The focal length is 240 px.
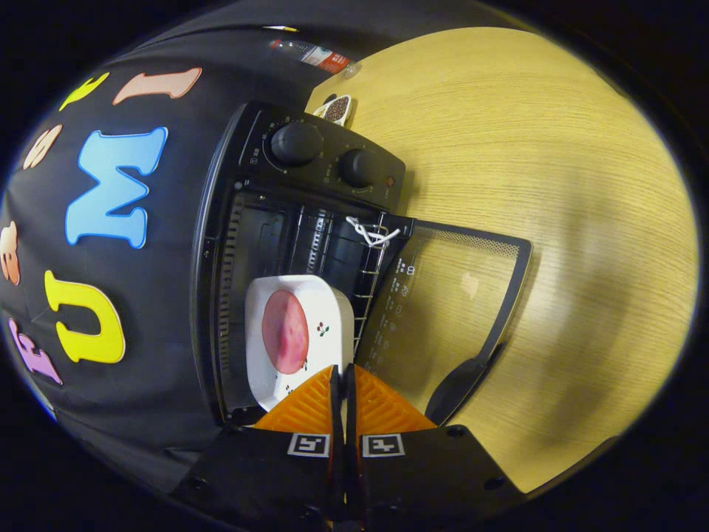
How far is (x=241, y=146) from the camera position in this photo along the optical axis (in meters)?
0.131

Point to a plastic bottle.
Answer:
(314, 52)

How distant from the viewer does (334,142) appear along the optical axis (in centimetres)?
17.1

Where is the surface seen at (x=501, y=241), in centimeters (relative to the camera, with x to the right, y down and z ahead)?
(9.4, -1.9, 13.3)

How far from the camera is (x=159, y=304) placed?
47.8 centimetres

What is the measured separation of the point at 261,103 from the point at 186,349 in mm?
705

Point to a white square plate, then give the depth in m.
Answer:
[323,304], 0.161 m

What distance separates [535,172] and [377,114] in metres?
0.241

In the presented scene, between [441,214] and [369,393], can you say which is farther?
[441,214]

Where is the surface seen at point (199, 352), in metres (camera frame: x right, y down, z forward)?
(-0.123, 0.077, 0.152)

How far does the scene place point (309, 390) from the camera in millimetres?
106

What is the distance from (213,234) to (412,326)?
0.201 metres

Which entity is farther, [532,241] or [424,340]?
[424,340]

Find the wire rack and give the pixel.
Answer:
[373, 259]

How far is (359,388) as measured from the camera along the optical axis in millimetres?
109

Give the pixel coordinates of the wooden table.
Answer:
(572,185)

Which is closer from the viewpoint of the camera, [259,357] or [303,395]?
[303,395]

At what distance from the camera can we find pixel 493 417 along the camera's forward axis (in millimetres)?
146

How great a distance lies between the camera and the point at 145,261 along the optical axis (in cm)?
44.3

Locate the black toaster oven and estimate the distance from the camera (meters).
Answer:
[329,159], 0.173 meters

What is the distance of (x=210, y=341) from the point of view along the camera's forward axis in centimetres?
15.6

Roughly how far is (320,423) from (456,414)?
0.574 ft
